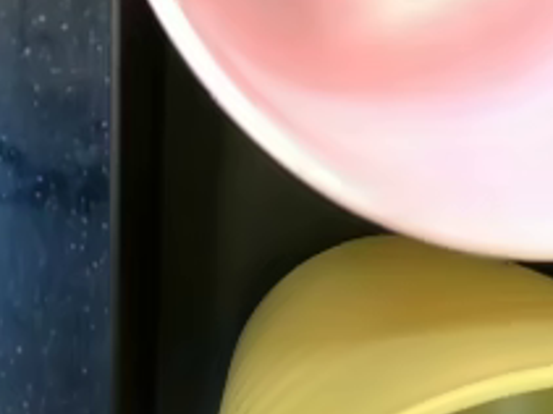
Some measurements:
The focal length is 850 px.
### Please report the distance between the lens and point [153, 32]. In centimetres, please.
14.7 centimetres

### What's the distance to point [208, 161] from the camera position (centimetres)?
15.3 centimetres

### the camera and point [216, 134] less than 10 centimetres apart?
nope

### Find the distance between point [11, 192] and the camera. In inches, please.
5.8 inches

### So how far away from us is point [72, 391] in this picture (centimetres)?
15.7 centimetres

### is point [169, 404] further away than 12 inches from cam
nope

